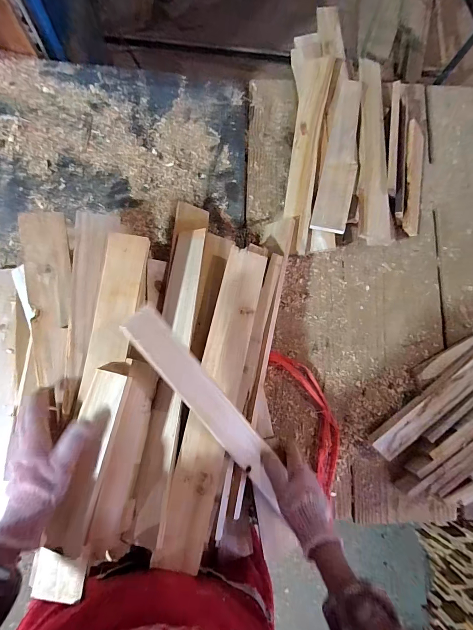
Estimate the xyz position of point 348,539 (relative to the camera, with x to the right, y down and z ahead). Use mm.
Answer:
(439, 879, 1229)

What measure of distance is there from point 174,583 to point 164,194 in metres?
0.670

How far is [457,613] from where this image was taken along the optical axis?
0.908 m

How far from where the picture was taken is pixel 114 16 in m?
1.352

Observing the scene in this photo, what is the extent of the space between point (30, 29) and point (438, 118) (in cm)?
91.5

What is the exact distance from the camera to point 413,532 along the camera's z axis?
3.606ft

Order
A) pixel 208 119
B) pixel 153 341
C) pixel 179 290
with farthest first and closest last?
pixel 208 119 → pixel 179 290 → pixel 153 341

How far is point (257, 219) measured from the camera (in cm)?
69.2

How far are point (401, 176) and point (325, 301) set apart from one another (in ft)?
1.005

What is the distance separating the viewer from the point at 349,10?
1.251 m

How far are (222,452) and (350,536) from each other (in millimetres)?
1096

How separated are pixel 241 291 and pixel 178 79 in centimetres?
55.1

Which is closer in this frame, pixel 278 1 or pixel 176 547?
pixel 176 547

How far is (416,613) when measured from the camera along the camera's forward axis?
105.1cm

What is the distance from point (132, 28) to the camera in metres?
1.395

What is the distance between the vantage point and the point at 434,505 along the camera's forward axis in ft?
2.000

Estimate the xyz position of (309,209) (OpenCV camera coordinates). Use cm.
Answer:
(15.0, -21.6, 64.4)

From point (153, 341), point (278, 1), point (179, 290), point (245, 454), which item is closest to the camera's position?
point (153, 341)

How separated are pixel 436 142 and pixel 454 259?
0.284 meters

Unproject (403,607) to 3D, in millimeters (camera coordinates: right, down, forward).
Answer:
(570, 1000, 1074)

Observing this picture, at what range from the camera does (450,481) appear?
0.577m

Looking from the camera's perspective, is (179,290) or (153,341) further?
(179,290)

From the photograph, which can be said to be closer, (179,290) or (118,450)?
(118,450)
